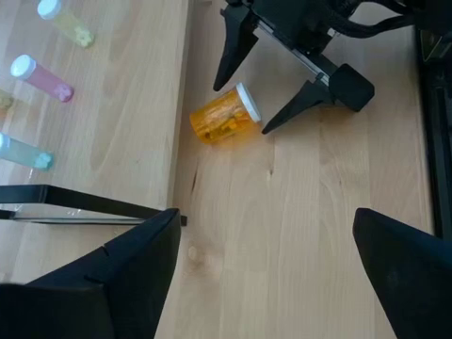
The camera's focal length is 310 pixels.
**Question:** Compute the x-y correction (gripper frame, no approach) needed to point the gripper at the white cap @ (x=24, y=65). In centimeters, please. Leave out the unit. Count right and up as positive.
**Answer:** -23.8, 5.3

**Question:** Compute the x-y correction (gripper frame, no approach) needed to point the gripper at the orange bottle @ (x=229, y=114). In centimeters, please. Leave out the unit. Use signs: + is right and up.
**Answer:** -1.9, 0.4

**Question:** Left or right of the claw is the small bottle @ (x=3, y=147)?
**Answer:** left

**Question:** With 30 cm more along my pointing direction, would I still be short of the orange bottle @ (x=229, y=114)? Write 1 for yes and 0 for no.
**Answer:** 0

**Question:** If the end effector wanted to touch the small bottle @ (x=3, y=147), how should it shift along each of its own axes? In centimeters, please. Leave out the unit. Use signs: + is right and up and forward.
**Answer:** -24.3, -2.4, 19.2

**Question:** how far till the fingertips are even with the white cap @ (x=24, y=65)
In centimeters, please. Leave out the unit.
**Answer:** 24.3

